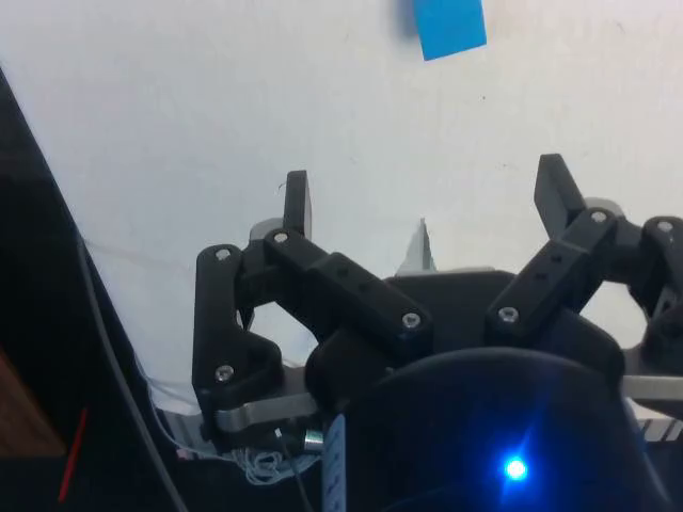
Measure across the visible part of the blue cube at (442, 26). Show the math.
True size: about 5.1 cm
Edges: (418, 30), (484, 21)
Apparent size = sqrt((484 - 418)^2 + (30 - 21)^2) = 67 px
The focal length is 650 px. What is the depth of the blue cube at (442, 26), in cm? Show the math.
Distance = focal length * true size / apparent size = 650 * 5.1 / 67 = 49.5 cm
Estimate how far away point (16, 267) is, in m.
1.00
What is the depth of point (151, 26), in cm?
54.6
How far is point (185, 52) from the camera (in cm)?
56.4
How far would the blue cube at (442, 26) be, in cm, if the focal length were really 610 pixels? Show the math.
Distance = focal length * true size / apparent size = 610 * 5.1 / 67 = 46.4 cm
